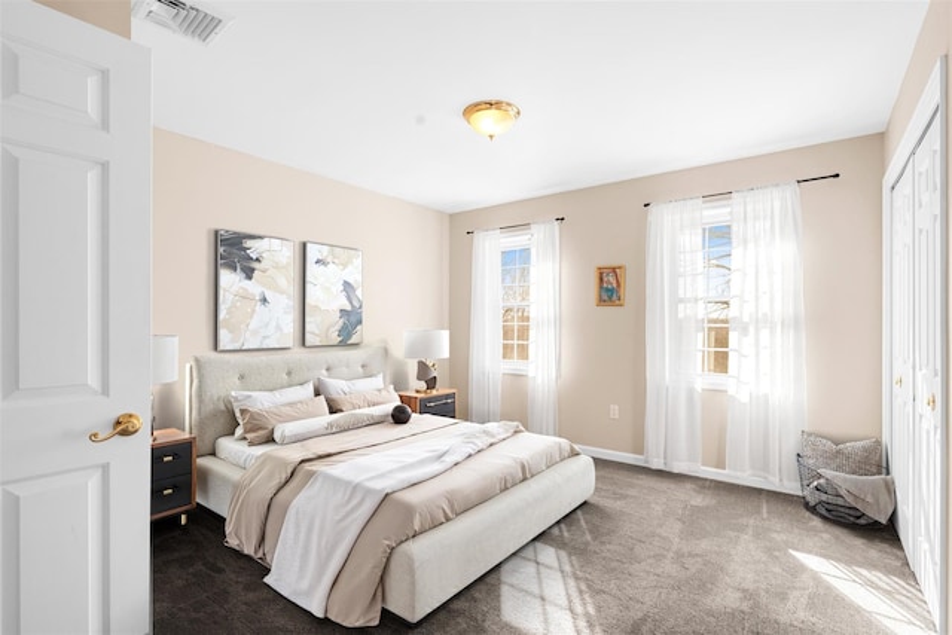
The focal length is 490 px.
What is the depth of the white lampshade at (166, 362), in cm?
292.6
